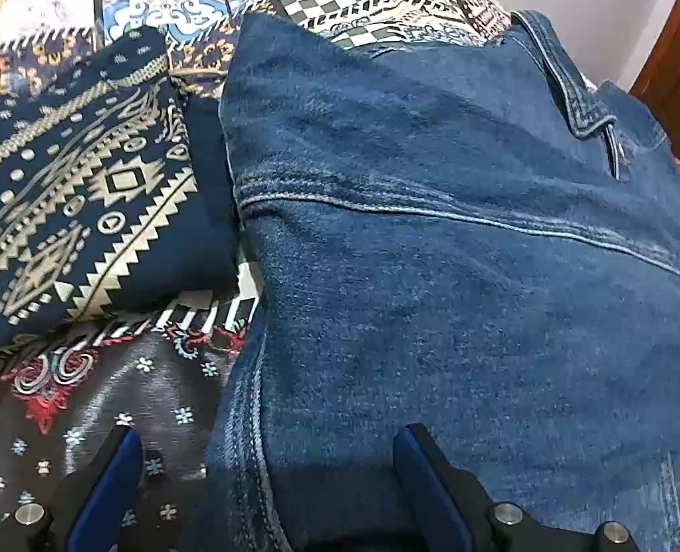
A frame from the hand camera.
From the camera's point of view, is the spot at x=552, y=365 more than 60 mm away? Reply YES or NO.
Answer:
YES
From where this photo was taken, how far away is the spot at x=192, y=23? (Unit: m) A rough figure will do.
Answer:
0.34 m
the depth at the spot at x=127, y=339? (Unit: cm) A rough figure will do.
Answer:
14 cm
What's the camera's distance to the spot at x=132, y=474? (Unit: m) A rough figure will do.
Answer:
0.09 m
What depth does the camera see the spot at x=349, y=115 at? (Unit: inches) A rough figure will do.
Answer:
6 in
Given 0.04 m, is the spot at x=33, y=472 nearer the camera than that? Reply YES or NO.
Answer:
NO
